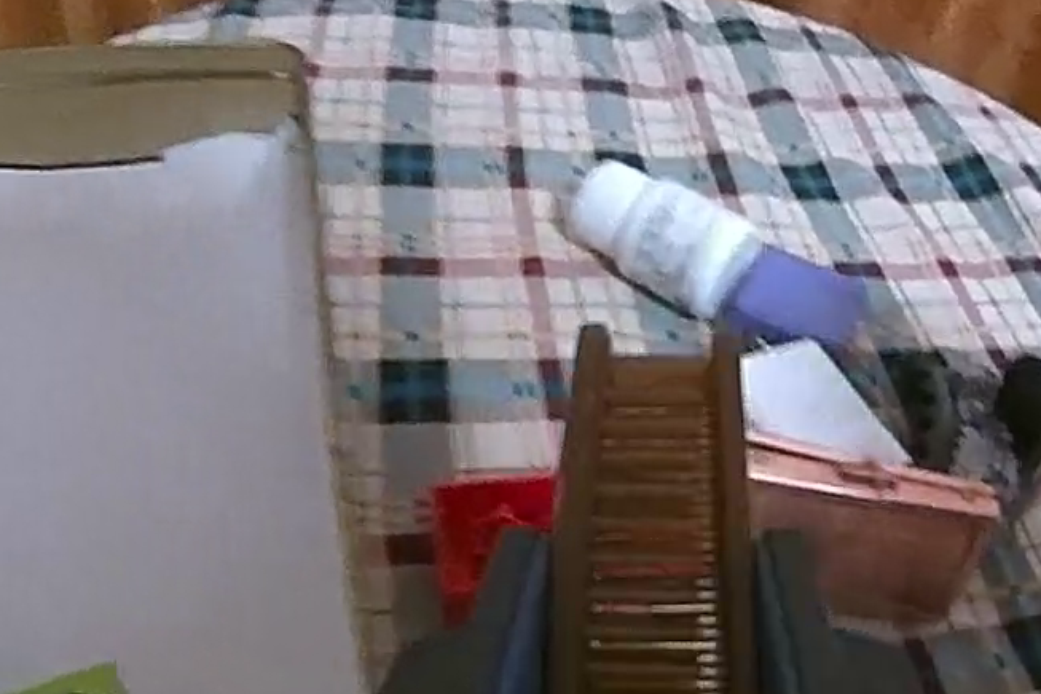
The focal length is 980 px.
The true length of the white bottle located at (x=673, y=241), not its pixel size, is 62 mm.
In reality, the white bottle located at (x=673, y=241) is 34 mm wide.
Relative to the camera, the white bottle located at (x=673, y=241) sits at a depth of 306 mm.
